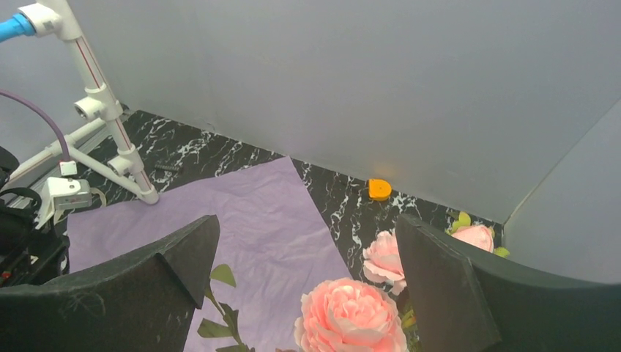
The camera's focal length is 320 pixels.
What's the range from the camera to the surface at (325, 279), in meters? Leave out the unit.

0.67

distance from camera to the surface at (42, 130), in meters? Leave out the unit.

0.85

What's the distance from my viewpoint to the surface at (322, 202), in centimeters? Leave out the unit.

80

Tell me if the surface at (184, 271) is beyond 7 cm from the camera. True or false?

True.

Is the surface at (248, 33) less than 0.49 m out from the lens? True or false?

False.

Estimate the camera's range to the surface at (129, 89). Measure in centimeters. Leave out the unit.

96

